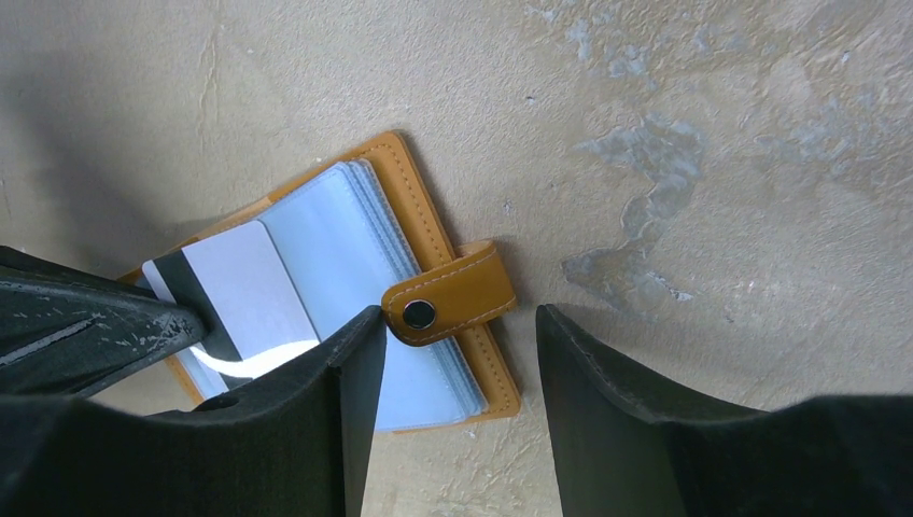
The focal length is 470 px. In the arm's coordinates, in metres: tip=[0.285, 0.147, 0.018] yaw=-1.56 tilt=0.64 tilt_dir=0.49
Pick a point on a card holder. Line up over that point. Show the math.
Card holder: pixel (461, 285)
Going straight down, the gripper lands at: (460, 314)
Error right in the image ≈ 0.003 m
Error up in the image ≈ 0.012 m
Image right, in the arm's axes = (cos(yaw), sin(yaw)) = (cos(-1.56), sin(-1.56)) = (0.011, -1.000)
Image up, in the arm's axes = (-sin(yaw), cos(yaw)) = (1.000, 0.011)
Move = error right × image right + error up × image up = 0.003 × (0.011, -1.000) + 0.012 × (1.000, 0.011) = (0.012, -0.003) m
New position = tip + move = (0.285, 0.147) + (0.012, -0.003) = (0.297, 0.144) m
Length of the move = √(0.012² + (-0.003)²) = 0.012 m
Already lined up (within 0.02 m)? 0.012 < 0.02, so yes
